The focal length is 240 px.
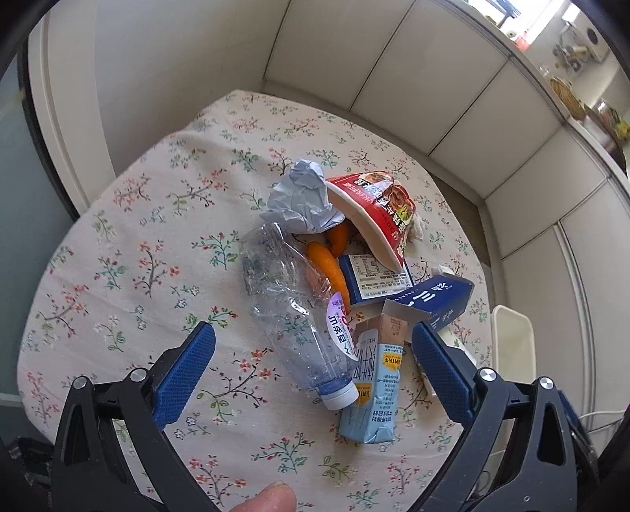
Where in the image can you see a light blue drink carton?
(374, 390)

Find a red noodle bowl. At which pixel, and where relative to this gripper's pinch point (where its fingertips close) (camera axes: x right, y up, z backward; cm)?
[374,213], offset (6.4, 8.1, -11.8)

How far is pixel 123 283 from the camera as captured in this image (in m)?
0.182

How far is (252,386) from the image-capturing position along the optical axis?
0.617ft

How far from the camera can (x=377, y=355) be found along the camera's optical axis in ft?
0.629

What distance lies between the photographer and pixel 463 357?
7.4cm

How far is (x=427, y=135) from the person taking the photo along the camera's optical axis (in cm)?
85.7

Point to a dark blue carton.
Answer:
(437, 299)

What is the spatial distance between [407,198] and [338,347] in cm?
20.1

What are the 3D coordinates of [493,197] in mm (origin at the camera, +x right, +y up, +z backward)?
(888, 294, -936)

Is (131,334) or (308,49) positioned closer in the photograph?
(131,334)

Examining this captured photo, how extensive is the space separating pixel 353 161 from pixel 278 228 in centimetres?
22.3

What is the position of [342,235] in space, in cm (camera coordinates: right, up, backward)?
(3.2, 2.5, -27.6)

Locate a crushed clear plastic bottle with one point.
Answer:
[291,307]

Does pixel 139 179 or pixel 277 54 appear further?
pixel 277 54

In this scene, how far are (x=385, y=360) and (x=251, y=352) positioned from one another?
0.388ft

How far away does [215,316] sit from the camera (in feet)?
0.677

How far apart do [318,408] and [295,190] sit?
215mm

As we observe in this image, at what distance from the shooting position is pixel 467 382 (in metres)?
0.061

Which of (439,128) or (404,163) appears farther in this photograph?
(439,128)

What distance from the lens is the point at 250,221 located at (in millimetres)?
261
